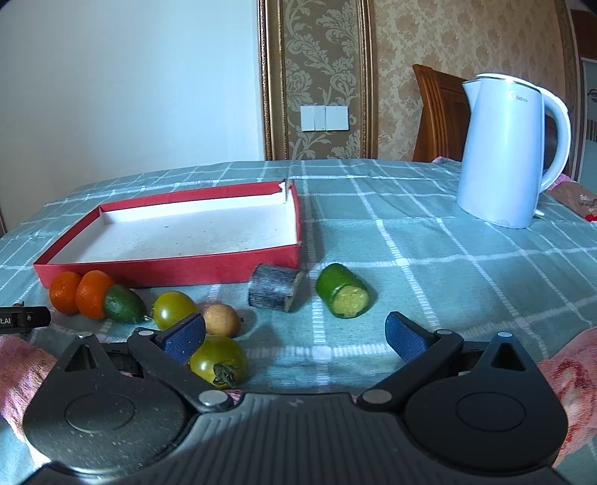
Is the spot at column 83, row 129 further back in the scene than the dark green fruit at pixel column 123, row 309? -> Yes.
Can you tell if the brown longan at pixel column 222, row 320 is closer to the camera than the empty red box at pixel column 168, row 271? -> Yes.
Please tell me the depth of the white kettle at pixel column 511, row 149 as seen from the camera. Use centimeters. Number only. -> 29.5
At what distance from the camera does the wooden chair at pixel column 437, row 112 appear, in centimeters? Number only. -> 90.0
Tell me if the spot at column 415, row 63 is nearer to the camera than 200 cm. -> Yes.
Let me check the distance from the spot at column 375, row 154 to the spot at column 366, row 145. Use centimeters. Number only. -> 7.6
